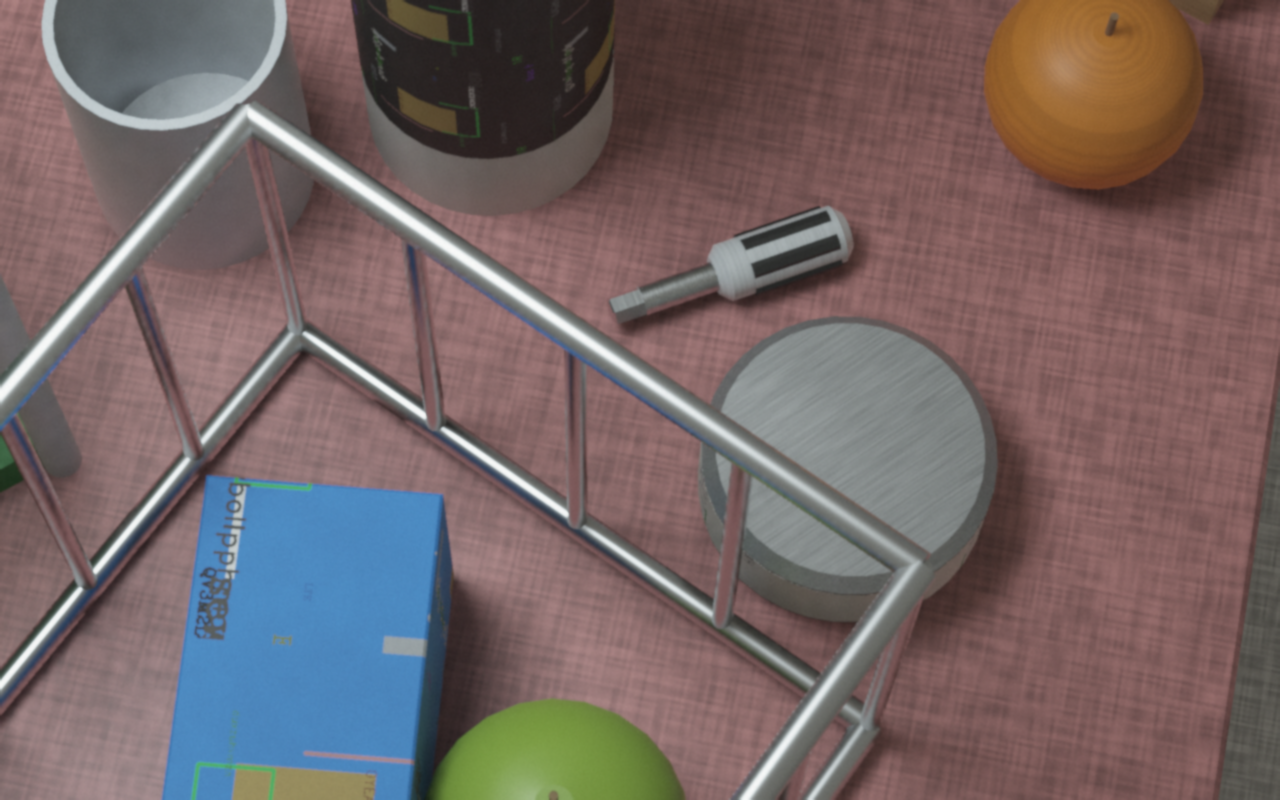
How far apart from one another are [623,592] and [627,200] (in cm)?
12.6

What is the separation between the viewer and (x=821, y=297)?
3.020 feet

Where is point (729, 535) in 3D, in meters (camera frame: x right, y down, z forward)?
(0.023, 0.035, 0.795)

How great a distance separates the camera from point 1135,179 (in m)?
0.92

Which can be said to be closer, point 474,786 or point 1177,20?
point 474,786

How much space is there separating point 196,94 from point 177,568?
15.2 cm

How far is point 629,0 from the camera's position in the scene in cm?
95.7

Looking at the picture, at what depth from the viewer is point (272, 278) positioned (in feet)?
3.02

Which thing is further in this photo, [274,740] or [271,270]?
[271,270]

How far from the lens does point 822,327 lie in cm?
87.9

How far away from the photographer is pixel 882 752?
0.87 m

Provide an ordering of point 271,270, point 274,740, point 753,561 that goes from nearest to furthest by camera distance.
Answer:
point 274,740 → point 753,561 → point 271,270

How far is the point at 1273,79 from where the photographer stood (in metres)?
0.95

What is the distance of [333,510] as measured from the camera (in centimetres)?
81.8

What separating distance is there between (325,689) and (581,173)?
20.6 cm

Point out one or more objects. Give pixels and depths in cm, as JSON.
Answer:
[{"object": "screwdriver", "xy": [749, 264], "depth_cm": 90.5}]

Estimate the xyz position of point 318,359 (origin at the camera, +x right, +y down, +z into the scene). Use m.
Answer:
(-0.096, -0.012, 0.903)

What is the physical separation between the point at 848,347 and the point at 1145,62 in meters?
0.12
